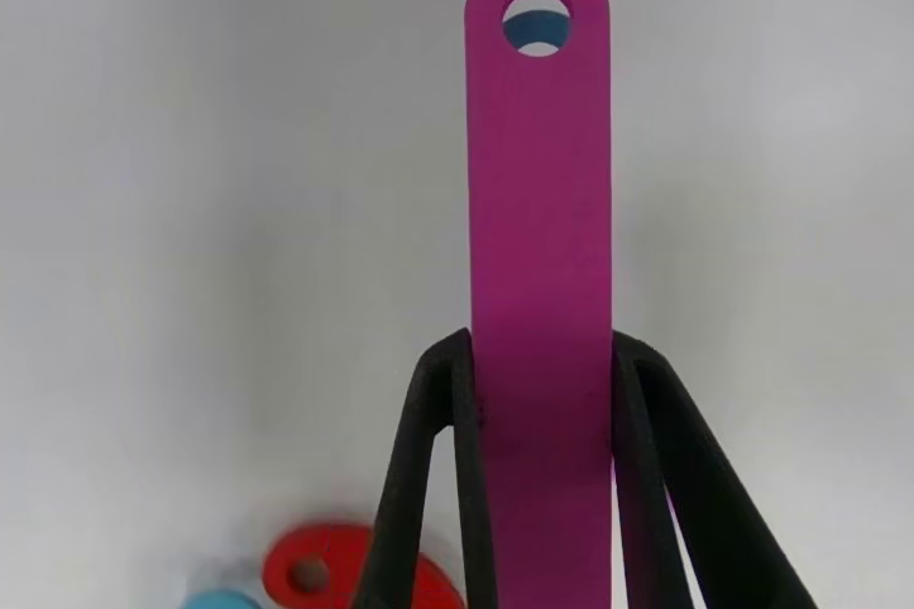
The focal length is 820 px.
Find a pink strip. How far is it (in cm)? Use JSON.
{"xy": [539, 95], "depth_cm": 10.9}
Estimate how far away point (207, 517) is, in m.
0.188
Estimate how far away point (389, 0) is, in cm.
17.3
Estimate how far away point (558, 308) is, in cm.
11.5
